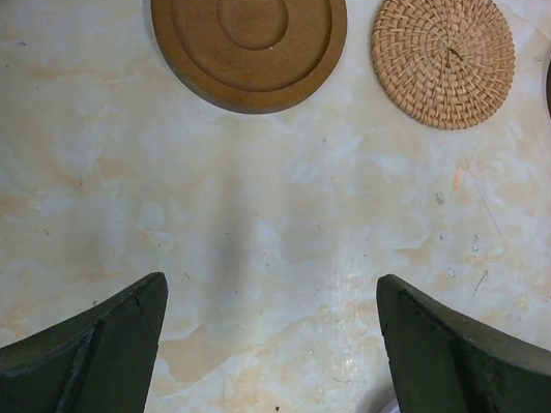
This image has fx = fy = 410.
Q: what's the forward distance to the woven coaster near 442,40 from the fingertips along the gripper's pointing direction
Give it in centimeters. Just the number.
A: 17.1
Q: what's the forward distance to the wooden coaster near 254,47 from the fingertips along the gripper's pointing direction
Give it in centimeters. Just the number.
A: 14.4
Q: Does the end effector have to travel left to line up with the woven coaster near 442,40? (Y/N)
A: N
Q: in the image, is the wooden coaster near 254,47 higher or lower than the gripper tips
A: higher
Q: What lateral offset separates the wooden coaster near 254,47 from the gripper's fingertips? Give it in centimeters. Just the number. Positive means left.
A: 1.1
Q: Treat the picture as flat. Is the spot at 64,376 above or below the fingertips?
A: below
